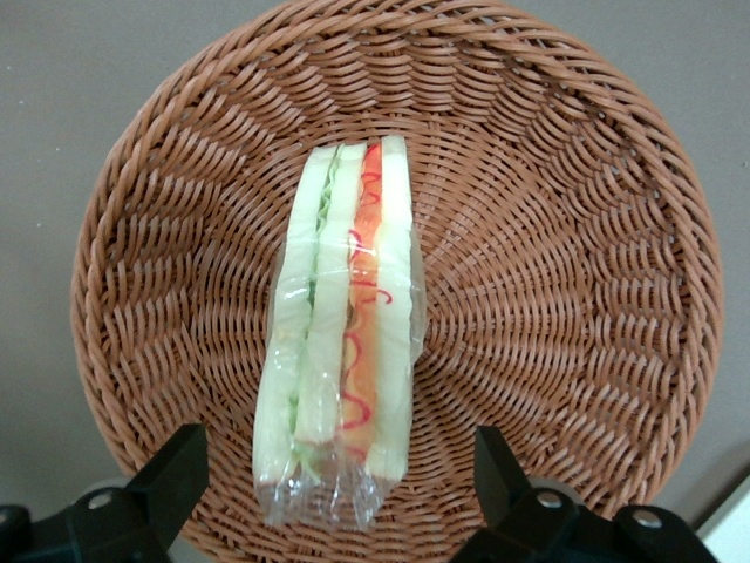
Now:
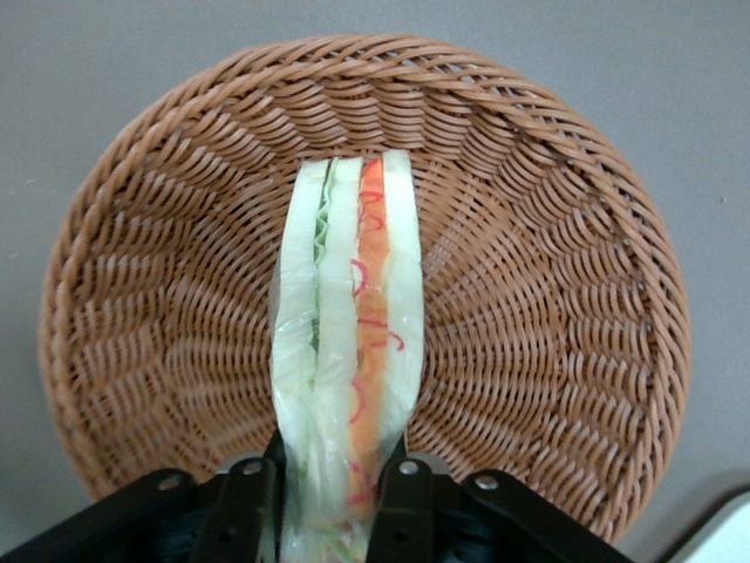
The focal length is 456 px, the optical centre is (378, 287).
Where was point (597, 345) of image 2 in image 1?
[625, 306]
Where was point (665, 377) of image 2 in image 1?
[698, 329]
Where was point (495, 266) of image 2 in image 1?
[523, 227]
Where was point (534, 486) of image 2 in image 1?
[563, 451]
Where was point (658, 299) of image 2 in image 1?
[690, 249]
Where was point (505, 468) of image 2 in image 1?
[533, 437]
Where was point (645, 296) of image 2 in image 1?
[676, 247]
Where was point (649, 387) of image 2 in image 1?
[682, 341]
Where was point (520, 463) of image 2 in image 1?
[548, 430]
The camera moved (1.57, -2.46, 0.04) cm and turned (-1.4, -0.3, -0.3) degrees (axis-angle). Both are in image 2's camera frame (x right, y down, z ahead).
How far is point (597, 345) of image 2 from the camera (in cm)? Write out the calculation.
In image 1: (625, 306)
Lens distortion: small
With the camera's turn undone = (625, 306) rotated by (1.4, 0.3, 0.3) degrees = (628, 296)
Shift in y = 296 - 345 = -49 px
Pixels from centre = 296 - 287 = 9 px
Depth = (focal length · move down - pixels from centre · move ahead) / shift = (456 · (-2.46) - 9 · 0.04) / (-49) = (-1121.76 - 0.36) / (-49) = -1122.12 / (-49) = 22.9 cm
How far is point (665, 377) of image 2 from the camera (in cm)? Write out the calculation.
In image 1: (698, 329)
Lens distortion: small
With the camera's turn undone = (698, 329) rotated by (1.4, 0.3, 0.3) degrees = (701, 320)
Shift in y = 320 - 377 = -57 px
Pixels from centre = 320 - 287 = 33 px
Depth = (focal length · move down - pixels from centre · move ahead) / shift = (456 · (-2.46) - 33 · 0.04) / (-57) = (-1121.76 - 1.32) / (-57) = -1123.08 / (-57) = 19.7 cm
